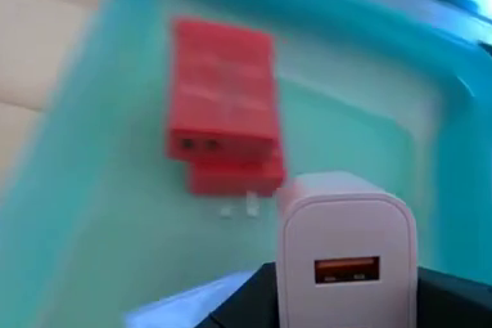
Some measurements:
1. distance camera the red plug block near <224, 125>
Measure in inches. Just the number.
6.7
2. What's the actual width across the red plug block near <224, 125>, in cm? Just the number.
4.4
